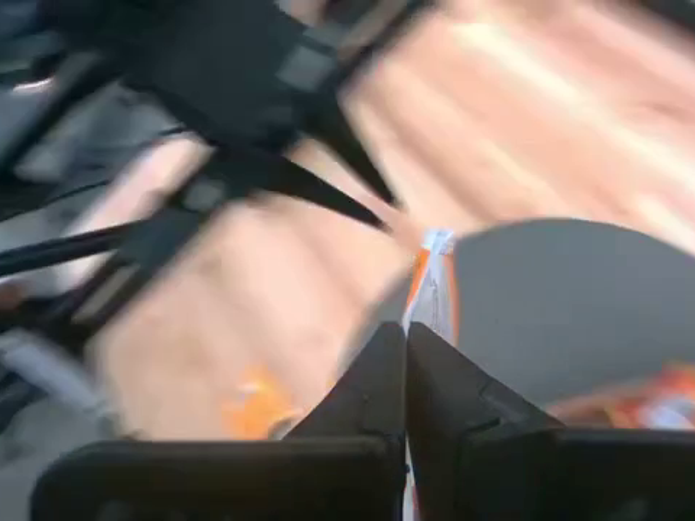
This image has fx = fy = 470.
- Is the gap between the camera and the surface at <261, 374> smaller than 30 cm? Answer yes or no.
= no
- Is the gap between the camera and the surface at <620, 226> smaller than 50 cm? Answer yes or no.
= yes
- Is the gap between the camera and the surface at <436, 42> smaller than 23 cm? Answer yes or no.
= no
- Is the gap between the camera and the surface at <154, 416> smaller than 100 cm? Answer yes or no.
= yes
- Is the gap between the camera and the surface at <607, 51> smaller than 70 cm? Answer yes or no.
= yes
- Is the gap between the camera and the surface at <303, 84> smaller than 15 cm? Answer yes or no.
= no
